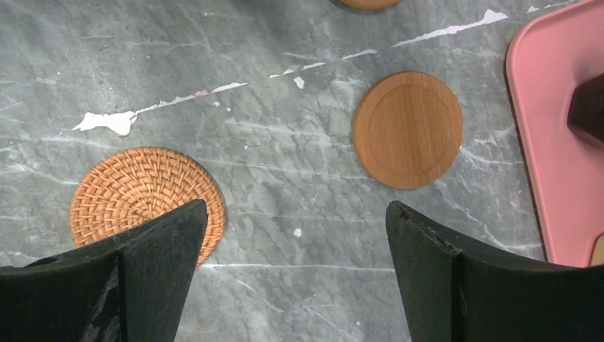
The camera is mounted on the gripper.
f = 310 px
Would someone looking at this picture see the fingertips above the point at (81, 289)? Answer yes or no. yes
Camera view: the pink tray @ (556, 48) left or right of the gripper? right
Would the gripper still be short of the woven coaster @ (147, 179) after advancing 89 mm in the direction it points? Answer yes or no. no
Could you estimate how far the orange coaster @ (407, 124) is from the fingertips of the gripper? 130 mm
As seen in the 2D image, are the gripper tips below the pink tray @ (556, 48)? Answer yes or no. yes
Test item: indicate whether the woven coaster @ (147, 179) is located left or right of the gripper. left
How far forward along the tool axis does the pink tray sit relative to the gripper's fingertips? 158 mm
